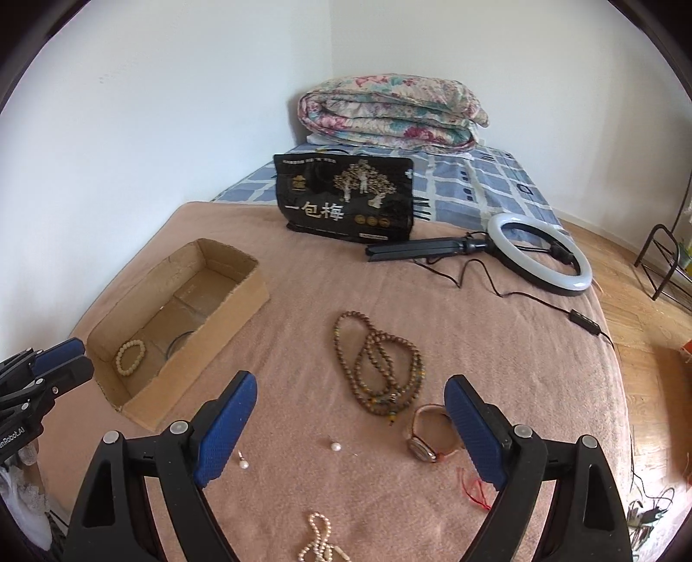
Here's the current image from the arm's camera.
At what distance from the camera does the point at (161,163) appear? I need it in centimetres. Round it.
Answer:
Estimated at 47 cm.
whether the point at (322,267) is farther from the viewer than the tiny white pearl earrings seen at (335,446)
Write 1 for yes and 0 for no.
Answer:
1
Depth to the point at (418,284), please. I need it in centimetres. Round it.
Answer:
It's about 38 cm away.
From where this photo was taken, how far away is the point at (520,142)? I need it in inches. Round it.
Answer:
Somewhere near 41 in.
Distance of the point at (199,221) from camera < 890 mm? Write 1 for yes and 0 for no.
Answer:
1
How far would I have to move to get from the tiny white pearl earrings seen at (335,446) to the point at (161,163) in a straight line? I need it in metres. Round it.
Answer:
That's roughly 0.70 m.
